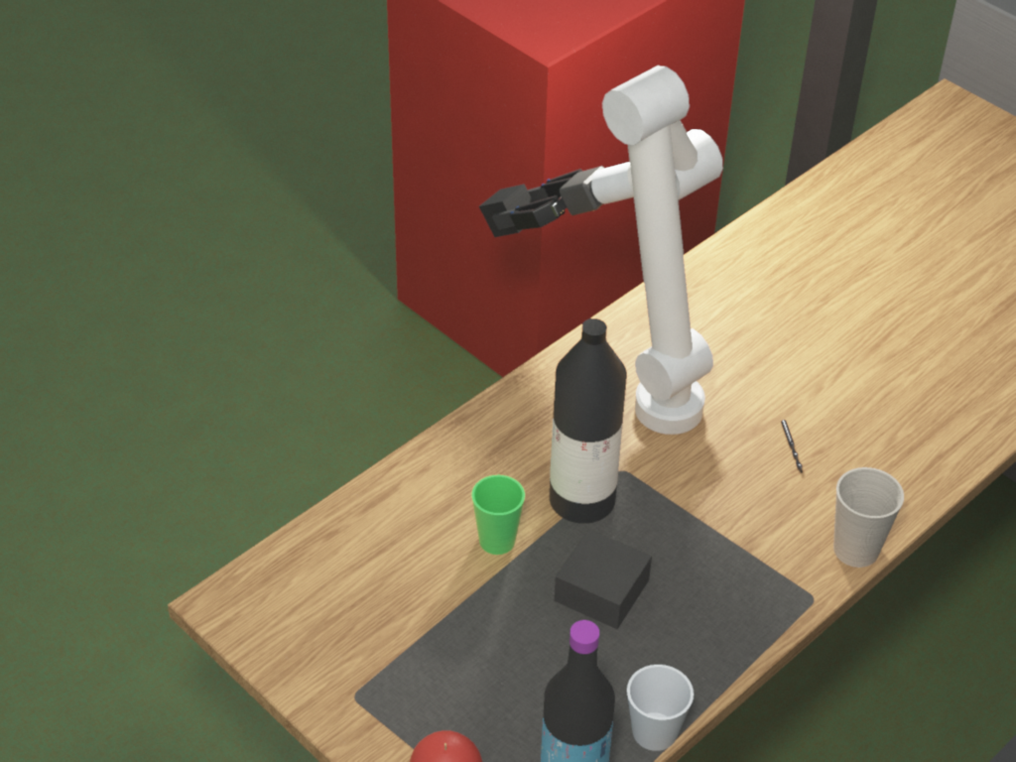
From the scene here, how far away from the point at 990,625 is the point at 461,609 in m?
1.31

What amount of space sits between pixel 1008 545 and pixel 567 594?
4.505 feet

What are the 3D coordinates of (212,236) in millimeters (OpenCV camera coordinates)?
(-635, -311, 3874)

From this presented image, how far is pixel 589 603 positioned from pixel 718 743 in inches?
34.77

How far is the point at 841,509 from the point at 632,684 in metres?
0.37

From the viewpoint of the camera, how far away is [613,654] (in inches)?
86.36

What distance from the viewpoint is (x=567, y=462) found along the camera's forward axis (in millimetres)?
2267

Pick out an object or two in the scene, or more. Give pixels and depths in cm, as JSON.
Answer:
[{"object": "bottle", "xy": [578, 703], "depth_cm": 188.9}]

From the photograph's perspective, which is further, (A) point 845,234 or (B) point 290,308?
(B) point 290,308

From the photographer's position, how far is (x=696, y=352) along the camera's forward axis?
2.39 metres

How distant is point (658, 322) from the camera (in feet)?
7.72

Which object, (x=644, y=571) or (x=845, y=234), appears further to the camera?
(x=845, y=234)

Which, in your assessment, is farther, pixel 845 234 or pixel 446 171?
pixel 446 171

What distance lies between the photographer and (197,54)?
434.4 cm

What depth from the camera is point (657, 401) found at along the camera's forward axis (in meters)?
2.44

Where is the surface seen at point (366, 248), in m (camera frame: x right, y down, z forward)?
(-0.303, -0.284, 3.855)

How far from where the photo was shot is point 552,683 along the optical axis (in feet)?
6.29

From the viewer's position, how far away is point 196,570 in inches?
127.26
